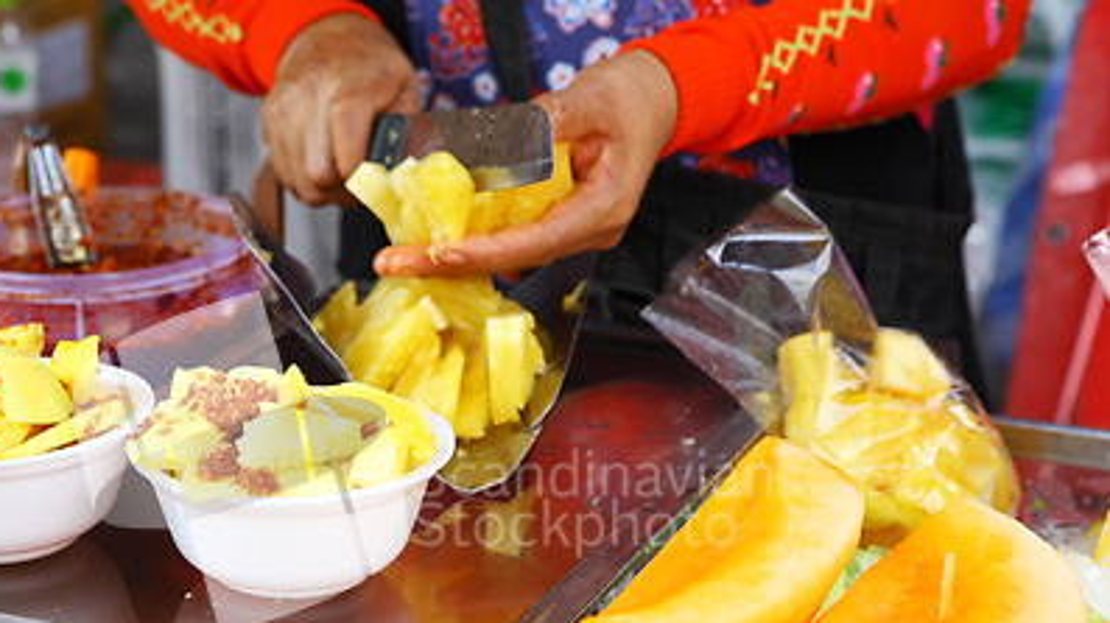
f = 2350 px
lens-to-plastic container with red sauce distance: 1.39 metres.
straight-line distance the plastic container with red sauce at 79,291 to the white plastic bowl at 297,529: 0.40 metres.
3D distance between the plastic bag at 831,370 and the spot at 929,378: 0.05 metres.
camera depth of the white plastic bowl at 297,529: 1.04 metres.
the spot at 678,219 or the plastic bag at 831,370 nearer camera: The plastic bag at 831,370.
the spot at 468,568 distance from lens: 1.13 metres.
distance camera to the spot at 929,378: 1.28 metres.
